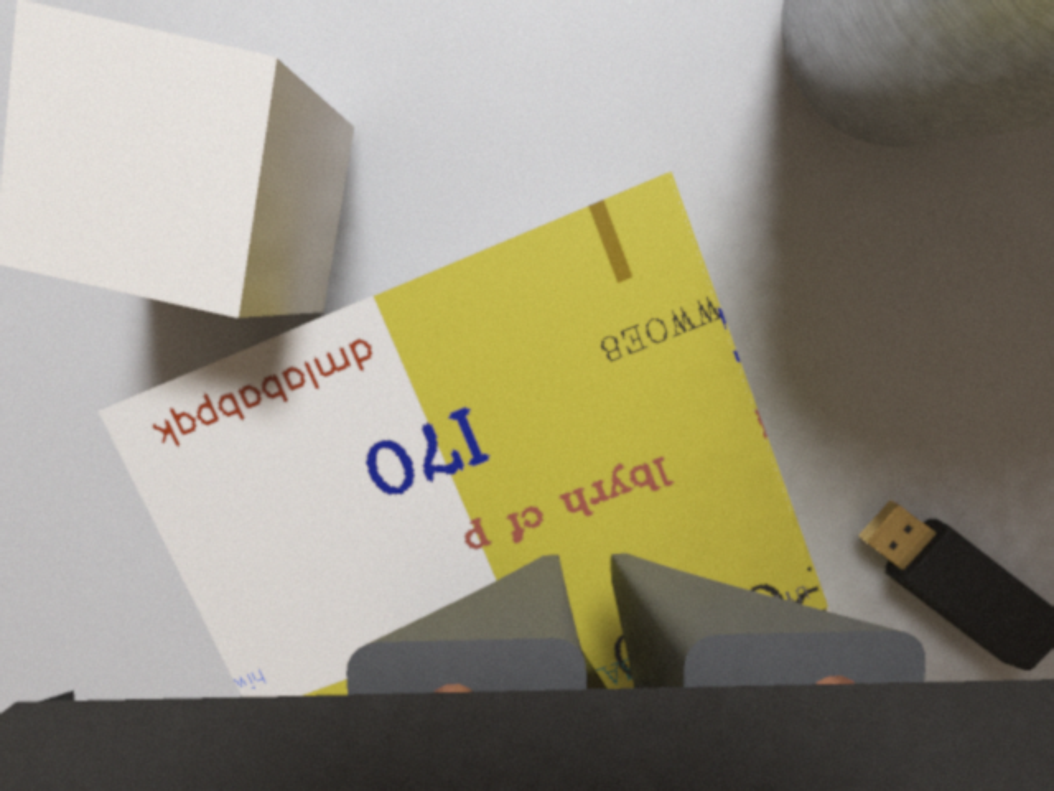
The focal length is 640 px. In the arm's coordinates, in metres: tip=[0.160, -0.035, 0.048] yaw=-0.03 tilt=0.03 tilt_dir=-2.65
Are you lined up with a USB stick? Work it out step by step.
USB stick: pixel (964, 585)
Spot straight below the gripper: (579, 525)
Gap right in the image ≈ 0.094 m
Gap up in the image ≈ -0.020 m
Image right, in the arm's axes = (cos(yaw), sin(yaw)) = (cos(-0.03), sin(-0.03)) = (1.000, -0.030)
Image up, in the arm's axes = (-sin(yaw), cos(yaw)) = (0.030, 1.000)
Move = gap right · image right + gap up · image up = 0.094 · (1.000, -0.030) + (-0.020) · (0.030, 1.000) = (0.093, -0.023) m
New position = tip + move = (0.160, -0.035) + (0.093, -0.023) = (0.253, -0.058) m
Distance to move = √(0.093² + (-0.023)²) = 0.096 m
Lined up (within 0.02 m)? 0.096 ≥ 0.02, so no
